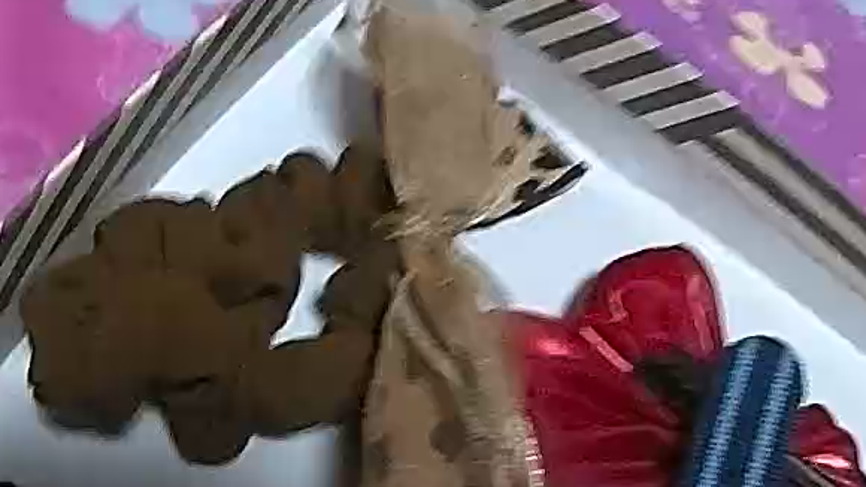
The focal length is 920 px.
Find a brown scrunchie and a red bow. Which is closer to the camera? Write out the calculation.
Brown scrunchie: at (172, 314), depth ≈ 13.6 cm
Red bow: at (611, 441), depth ≈ 18.1 cm
Depths: 13.6 < 18.1
Closer: brown scrunchie
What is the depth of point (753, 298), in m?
0.240
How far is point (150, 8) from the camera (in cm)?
19.1
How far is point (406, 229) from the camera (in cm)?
15.9
